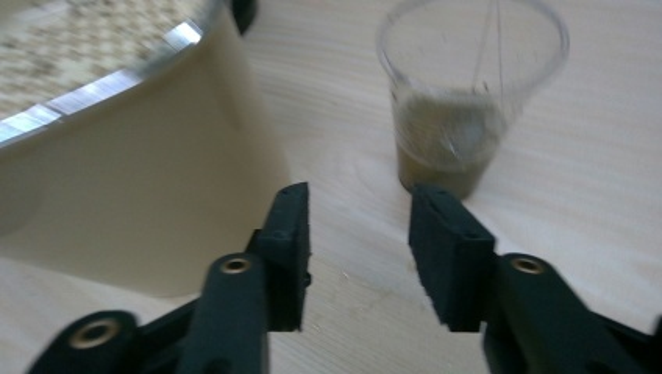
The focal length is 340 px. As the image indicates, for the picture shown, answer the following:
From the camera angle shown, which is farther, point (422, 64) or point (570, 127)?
point (422, 64)

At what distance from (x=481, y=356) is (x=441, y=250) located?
0.112 m

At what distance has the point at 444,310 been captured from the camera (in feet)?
0.249

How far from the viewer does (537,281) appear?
0.204 ft

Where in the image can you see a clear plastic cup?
[472,94]

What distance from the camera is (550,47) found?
254 mm

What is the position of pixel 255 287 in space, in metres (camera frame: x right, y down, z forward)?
(-0.014, 0.019, 0.062)

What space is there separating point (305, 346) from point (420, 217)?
0.369 feet

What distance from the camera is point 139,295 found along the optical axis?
19.6 cm

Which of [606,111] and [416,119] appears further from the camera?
[606,111]

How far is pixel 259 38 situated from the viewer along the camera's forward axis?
0.319 metres

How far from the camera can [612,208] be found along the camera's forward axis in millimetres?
187

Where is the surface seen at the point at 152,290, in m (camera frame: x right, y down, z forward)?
(-0.097, 0.057, 0.184)

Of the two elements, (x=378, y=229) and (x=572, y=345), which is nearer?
(x=572, y=345)

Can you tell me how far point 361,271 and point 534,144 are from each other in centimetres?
13.9

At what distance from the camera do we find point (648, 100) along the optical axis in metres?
0.222

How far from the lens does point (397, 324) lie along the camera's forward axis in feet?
0.555

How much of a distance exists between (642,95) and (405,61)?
160 mm
